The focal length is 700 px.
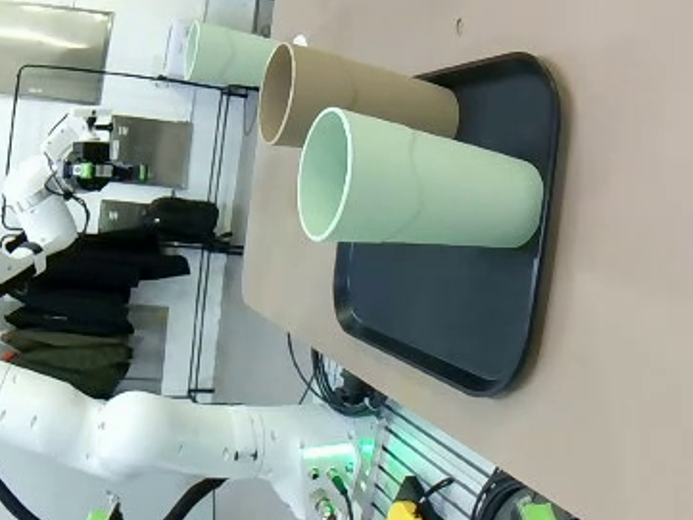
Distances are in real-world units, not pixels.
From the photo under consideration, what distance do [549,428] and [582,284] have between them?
0.334ft

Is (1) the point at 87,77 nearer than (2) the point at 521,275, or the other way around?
(2) the point at 521,275

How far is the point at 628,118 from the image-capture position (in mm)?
418

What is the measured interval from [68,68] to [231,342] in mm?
1958

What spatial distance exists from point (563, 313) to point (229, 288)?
395.2cm

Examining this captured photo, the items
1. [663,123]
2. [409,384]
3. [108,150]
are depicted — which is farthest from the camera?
[108,150]

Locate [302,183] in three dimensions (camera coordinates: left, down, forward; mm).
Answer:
(31, -54, 486)

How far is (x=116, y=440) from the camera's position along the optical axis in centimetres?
86.5

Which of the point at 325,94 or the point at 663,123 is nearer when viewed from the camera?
the point at 663,123

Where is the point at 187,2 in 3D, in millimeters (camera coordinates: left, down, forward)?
(981, -1639, 4133)

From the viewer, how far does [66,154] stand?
3.720 ft

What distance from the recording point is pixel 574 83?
46.5 centimetres

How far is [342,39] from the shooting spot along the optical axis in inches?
33.71

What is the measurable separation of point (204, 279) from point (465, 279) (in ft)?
12.628

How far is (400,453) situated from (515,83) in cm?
56.0

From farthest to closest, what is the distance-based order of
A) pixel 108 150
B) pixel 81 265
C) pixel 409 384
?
1. pixel 81 265
2. pixel 108 150
3. pixel 409 384

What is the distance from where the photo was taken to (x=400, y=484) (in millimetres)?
873

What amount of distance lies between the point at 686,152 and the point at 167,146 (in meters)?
4.040

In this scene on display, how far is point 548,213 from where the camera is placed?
1.554 feet

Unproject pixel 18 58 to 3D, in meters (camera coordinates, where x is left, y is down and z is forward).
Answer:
(1.945, -1.251, 3.766)

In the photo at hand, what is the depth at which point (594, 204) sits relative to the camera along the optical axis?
0.443 meters

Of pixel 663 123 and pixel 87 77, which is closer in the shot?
pixel 663 123

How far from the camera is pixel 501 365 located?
0.514m
